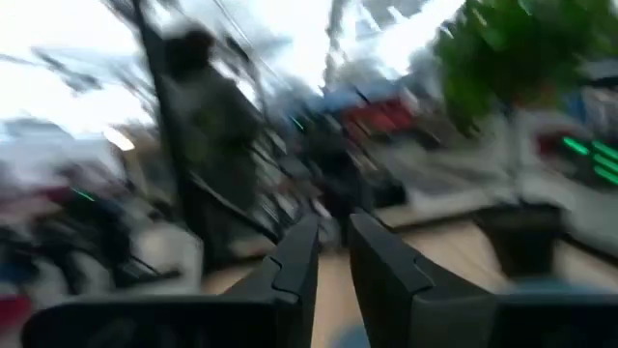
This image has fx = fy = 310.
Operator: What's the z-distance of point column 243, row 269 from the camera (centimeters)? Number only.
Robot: 75.7
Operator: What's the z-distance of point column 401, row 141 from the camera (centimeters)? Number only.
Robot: 446.0
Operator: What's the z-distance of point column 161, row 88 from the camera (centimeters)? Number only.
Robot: 71.0
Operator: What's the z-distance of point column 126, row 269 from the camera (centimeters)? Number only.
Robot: 77.6
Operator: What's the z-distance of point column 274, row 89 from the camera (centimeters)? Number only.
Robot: 412.9
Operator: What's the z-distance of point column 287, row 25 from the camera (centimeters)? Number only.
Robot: 405.3
